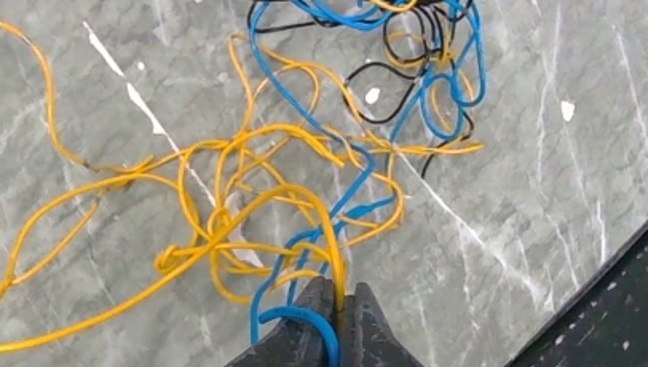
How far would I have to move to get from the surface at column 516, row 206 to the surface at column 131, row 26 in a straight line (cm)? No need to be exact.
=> ~19 cm
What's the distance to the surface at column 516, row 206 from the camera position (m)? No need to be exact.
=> The depth is 0.32 m.
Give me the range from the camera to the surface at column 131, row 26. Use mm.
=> Around 273 mm.
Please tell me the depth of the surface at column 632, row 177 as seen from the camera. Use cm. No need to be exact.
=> It's about 35 cm away.
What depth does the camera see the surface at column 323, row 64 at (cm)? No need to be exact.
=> It's 30 cm away.
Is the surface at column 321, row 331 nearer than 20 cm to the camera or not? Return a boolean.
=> True
